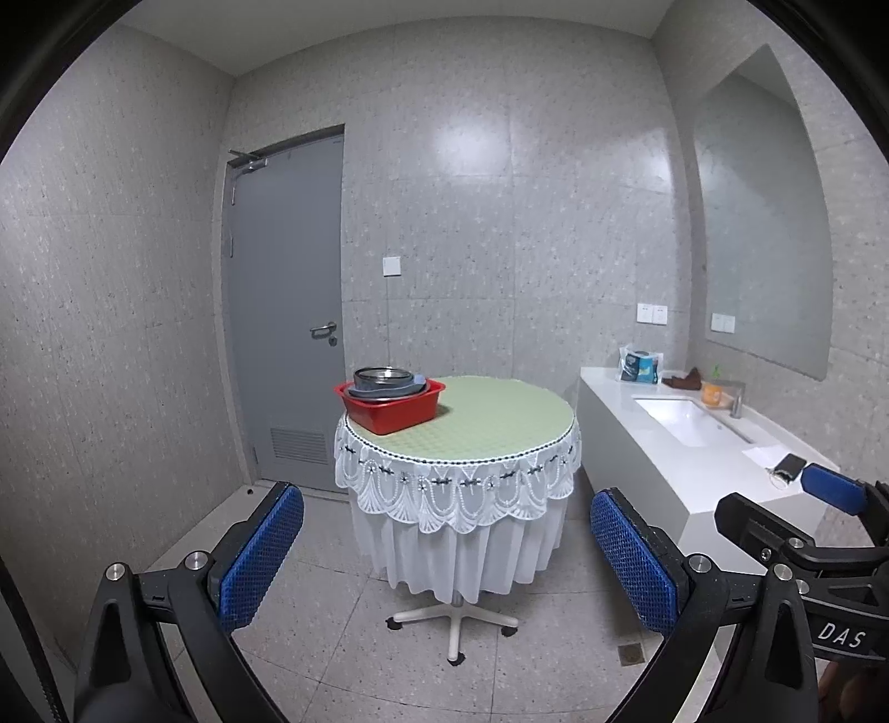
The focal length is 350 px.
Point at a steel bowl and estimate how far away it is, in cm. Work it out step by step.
Position in the image: (371, 377)
Edges: (354, 378), (413, 377)
Apparent size = √((413 − 354)² + (378 − 377)²) = 59 px
Actual size ≈ 13.8 cm
Depth = focal length × actual size / apparent size = 350 × 13.8 / 59 = 81.9 cm
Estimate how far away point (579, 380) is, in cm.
156.8
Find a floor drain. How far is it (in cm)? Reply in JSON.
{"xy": [631, 653], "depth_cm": 87.6}
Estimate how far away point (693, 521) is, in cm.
52.3
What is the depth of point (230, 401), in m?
1.893
